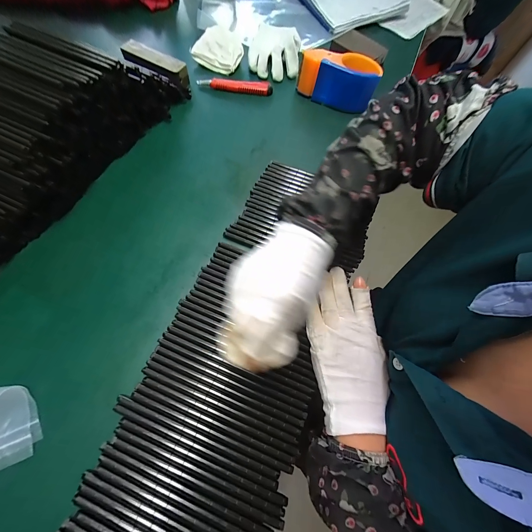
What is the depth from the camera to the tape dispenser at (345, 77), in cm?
41.6
